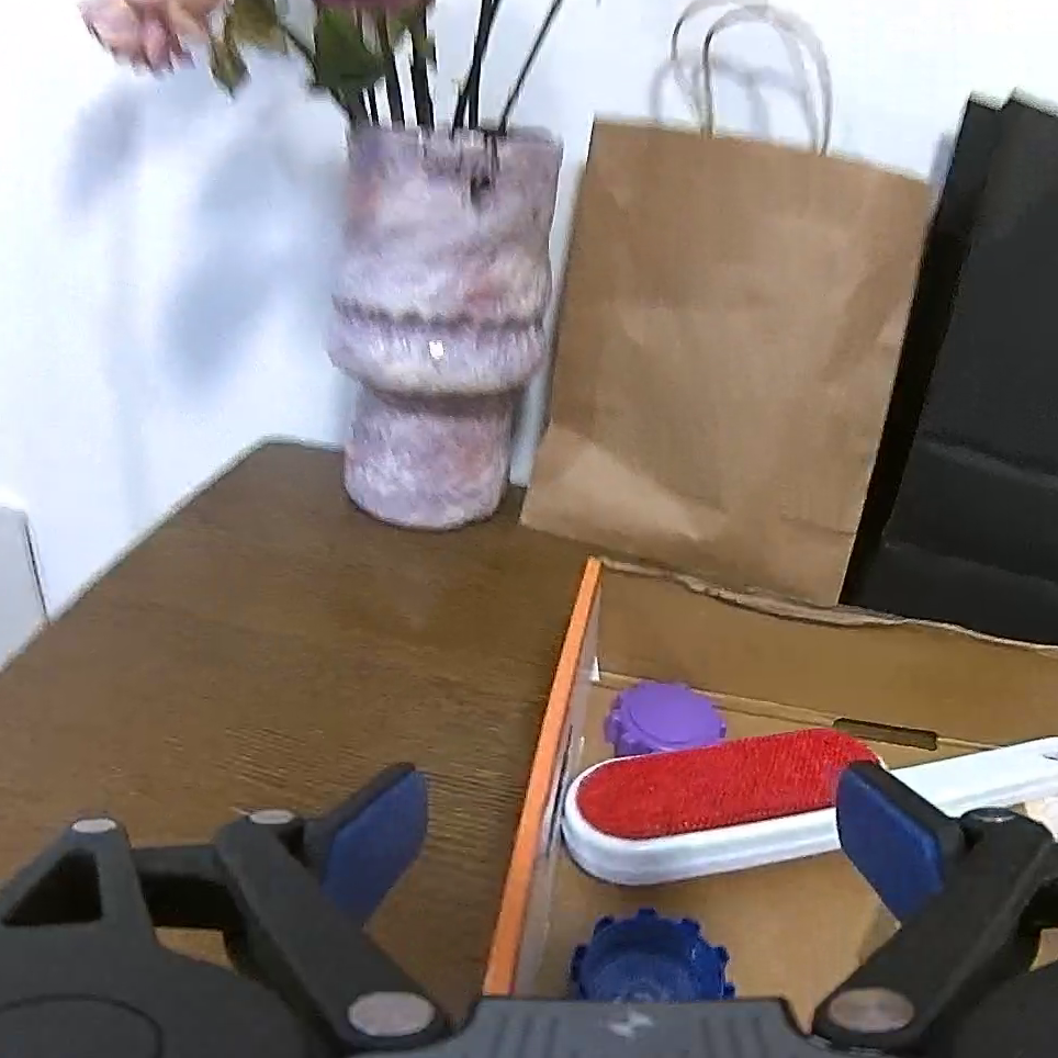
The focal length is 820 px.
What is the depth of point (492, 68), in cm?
45.0
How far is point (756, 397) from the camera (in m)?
0.468
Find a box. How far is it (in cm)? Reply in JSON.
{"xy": [922, 690], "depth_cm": 38.6}
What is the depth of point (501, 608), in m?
0.446
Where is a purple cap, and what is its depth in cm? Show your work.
Location: (653, 715)
Endpoints: (605, 722), (716, 710)
Size in the image = sqrt((716 - 605)^2 + (722 - 710)^2) = 112 px
Physical size ≈ 5.1 cm
Depth = focal length * physical size / size in the image = 820 * 5.1 / 112 = 37.3 cm
